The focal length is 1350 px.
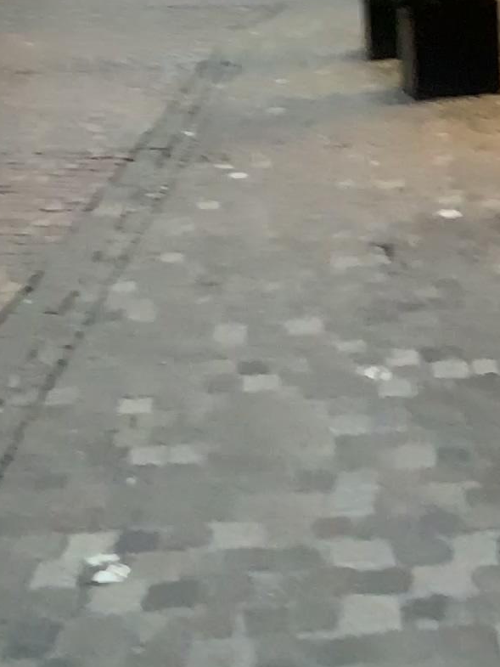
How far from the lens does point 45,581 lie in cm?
262

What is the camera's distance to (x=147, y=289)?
14.0 ft

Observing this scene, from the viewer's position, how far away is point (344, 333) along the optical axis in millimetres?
3747

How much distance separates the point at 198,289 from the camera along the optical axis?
4.24m

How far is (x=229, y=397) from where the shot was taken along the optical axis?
11.1ft

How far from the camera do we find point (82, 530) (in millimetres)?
2791
